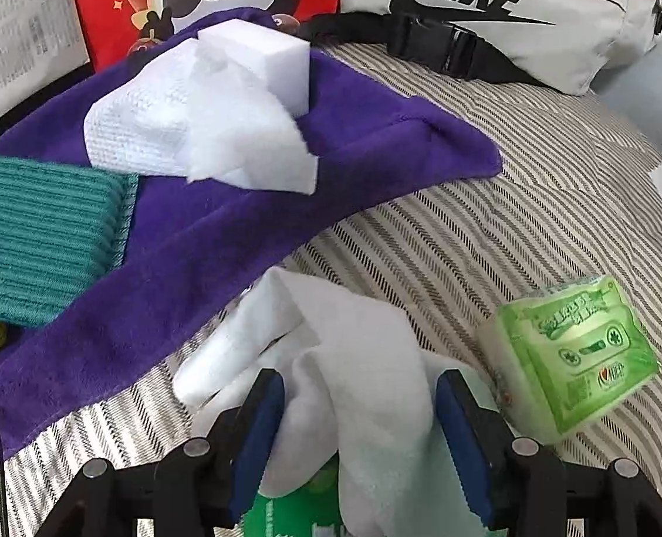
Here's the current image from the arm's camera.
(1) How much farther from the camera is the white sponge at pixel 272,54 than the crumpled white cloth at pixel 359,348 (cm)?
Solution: 5.4 centimetres.
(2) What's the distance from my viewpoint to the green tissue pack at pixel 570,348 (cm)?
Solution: 11.0 centimetres.
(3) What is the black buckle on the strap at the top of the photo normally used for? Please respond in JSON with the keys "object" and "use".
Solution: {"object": "black buckle", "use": "fastening and releasing a strap"}
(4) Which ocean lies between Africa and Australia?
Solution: The Indian Ocean lies between Africa and Australia.
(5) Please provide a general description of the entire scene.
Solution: A black gripper with blue pads is positioned around a crumpled white cloth on striped fabric. Nearby are a purple cloth with a white block and another white cloth on it, a ribbed teal item, and a green and white package. A pale bag with a black strap and buckle lies at the back.
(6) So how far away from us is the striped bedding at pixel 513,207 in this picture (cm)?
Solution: 17.9 centimetres.
